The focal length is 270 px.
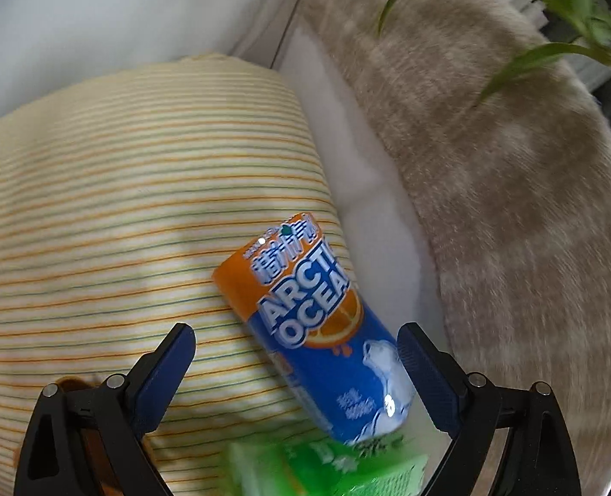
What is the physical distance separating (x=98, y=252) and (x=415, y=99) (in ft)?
0.730

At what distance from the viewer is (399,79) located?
0.474ft

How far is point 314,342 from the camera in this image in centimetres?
10.7

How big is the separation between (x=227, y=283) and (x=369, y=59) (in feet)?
0.617

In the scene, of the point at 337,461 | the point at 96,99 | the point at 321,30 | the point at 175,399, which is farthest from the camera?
the point at 321,30

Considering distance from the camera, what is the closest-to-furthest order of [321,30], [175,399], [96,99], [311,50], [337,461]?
[337,461]
[175,399]
[96,99]
[321,30]
[311,50]

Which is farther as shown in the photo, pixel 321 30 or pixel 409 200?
pixel 321 30

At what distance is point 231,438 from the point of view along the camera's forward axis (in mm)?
127

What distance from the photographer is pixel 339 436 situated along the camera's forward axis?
100 mm

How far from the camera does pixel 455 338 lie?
0.471 feet

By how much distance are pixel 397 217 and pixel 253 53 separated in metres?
0.272

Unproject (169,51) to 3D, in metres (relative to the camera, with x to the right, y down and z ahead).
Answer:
(-0.166, -0.245, 0.228)

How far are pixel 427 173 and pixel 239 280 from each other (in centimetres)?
12.6

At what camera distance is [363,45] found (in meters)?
0.160

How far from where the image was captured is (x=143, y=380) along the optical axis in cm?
6.4

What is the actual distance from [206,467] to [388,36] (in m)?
0.313

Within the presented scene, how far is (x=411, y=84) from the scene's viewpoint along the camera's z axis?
0.138 meters

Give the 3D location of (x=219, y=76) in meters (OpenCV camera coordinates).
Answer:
(-0.081, -0.164, 0.204)

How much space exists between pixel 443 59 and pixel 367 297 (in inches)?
7.54

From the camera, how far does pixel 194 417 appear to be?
0.405 feet

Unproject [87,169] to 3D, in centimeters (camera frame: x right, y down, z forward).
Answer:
(-15.6, -5.8, 13.6)

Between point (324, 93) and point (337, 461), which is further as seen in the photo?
point (324, 93)
